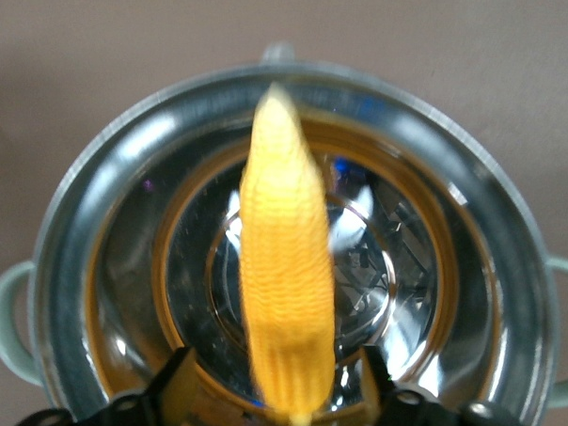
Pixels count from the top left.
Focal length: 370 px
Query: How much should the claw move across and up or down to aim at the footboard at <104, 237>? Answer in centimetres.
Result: I can't find the footboard in this picture.
